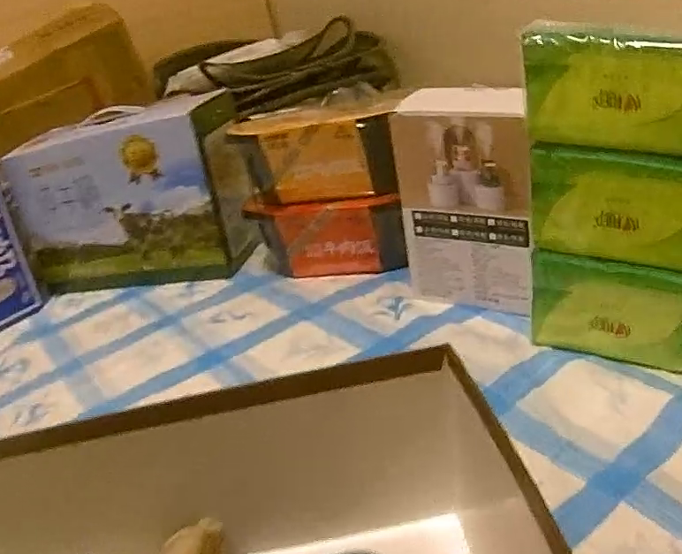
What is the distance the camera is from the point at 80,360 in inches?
24.79

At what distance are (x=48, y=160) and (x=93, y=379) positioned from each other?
0.307m

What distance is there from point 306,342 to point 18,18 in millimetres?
1241

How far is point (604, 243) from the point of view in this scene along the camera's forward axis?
46.7 centimetres

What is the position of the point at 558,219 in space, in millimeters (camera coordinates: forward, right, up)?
(481, 164, 48)

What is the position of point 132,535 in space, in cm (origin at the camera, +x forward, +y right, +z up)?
(33.7, -11.7, -14.3)

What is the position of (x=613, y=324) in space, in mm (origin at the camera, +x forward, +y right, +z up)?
(480, 211, -29)

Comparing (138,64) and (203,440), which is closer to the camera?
(203,440)

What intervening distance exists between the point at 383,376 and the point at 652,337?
258 mm

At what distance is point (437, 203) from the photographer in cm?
57.4

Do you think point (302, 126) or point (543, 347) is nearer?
point (543, 347)

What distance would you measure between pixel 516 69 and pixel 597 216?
827mm

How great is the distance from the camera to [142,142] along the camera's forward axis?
27.68 inches

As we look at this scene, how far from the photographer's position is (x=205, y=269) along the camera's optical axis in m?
0.756

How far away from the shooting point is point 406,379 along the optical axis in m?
0.325

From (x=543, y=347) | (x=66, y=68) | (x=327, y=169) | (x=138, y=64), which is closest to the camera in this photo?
(x=543, y=347)

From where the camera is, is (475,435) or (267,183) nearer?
(475,435)

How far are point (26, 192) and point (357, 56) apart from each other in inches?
33.10

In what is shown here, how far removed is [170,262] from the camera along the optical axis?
0.759 meters

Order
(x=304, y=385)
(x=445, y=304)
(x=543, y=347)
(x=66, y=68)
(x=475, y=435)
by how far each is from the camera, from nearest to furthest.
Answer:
(x=475, y=435)
(x=304, y=385)
(x=543, y=347)
(x=445, y=304)
(x=66, y=68)

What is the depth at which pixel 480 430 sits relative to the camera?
11.24 inches

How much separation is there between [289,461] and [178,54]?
1.419 m

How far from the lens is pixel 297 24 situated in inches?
66.50
